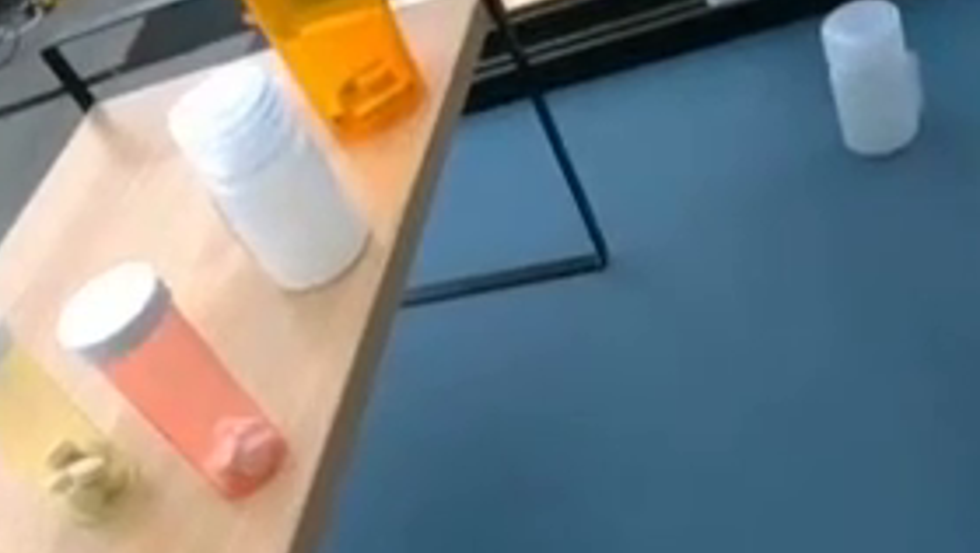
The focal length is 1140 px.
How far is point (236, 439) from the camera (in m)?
0.288
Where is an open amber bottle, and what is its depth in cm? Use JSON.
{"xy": [323, 15], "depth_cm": 37.4}
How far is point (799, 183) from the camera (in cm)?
51.6
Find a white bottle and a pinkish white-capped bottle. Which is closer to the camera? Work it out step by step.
White bottle: pixel (264, 169), depth ≈ 31.7 cm
Pinkish white-capped bottle: pixel (176, 386), depth ≈ 27.2 cm
Depths: 27.2 < 31.7
Closer to the camera: pinkish white-capped bottle
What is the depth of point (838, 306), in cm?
46.0
